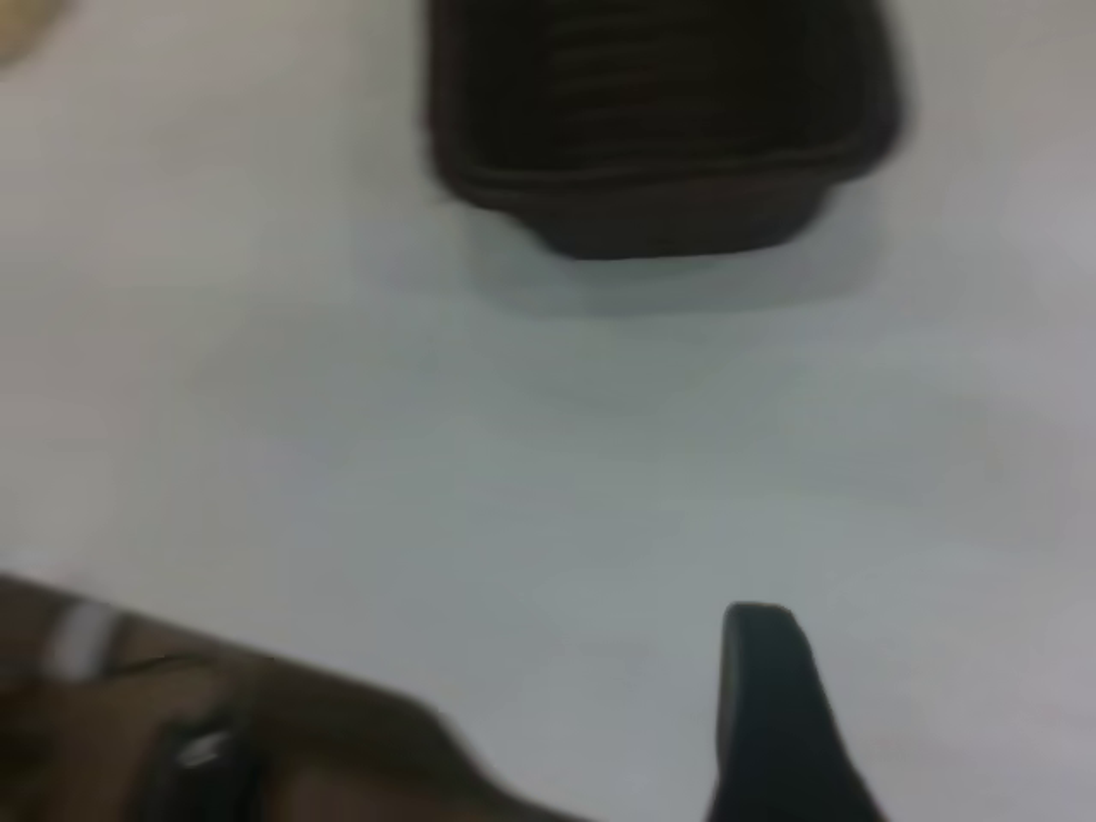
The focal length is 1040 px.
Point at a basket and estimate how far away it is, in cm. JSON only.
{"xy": [660, 122], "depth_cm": 53.3}
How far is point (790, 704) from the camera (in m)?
0.10
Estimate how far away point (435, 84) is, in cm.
44.2
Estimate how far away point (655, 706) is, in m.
0.42
